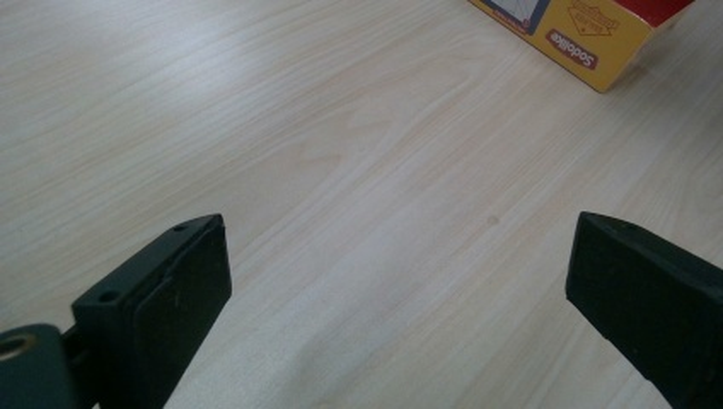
Which one is farther, camera-wise: the box at pixel column 589, row 33 or point column 599, row 275? The more distant is the box at pixel column 589, row 33.
closer to camera: point column 258, row 198 or point column 358, row 33? Point column 258, row 198 is in front.
From this vantage point, how far off is point column 174, row 113? No need to be exact. Maybe 22 centimeters.
Depth of point column 166, row 205 from the viewer? No need to be exact. About 19 centimeters.
distance from camera to point column 352, row 372? No need to be exact. I'd say 16 centimeters.
